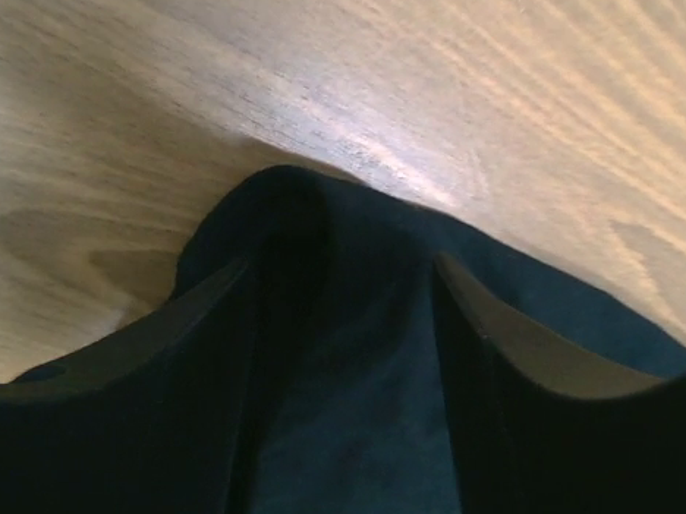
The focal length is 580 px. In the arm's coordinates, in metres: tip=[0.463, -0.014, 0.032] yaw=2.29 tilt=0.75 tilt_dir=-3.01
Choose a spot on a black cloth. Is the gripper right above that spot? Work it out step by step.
Black cloth: pixel (268, 407)
Spot straight below the gripper: (322, 242)
Error right in the picture ≈ -0.018 m
Error up in the picture ≈ -0.051 m
Picture right, in the arm's axes = (cos(yaw), sin(yaw)) = (cos(2.29), sin(2.29)) = (-0.659, 0.752)
Picture up, in the arm's axes = (-sin(yaw), cos(yaw)) = (-0.752, -0.659)
Move = error right × picture right + error up × picture up = -0.018 × (-0.659, 0.752) + (-0.051) × (-0.752, -0.659) = (0.050, 0.020) m
Goal = tip + move = (0.463, -0.014) + (0.050, 0.020) = (0.513, 0.006) m
Distance to move = √(0.050² + 0.020²) = 0.054 m
Lined up (within 0.02 m)? 0.054 ≥ 0.02, so no
